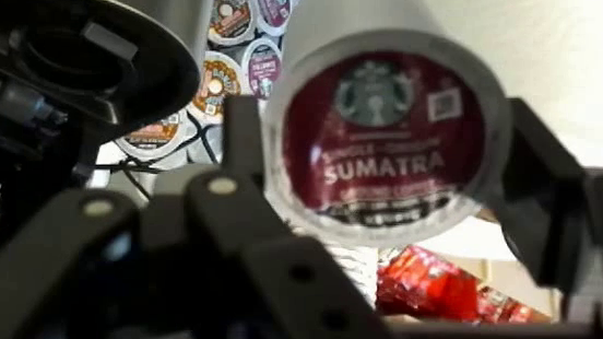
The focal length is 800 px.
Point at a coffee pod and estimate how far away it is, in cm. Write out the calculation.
Location: (386, 121)
Edges: (276, 85), (509, 148)
Apparent size = sqrt((509 - 276)^2 + (148 - 85)^2) = 241 px
Actual size ≈ 4.6 cm
Depth = focal length * actual size / apparent size = 800 * 4.6 / 241 = 15.3 cm
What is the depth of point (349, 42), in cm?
14.9
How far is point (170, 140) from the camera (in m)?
0.548
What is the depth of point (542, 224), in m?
0.136
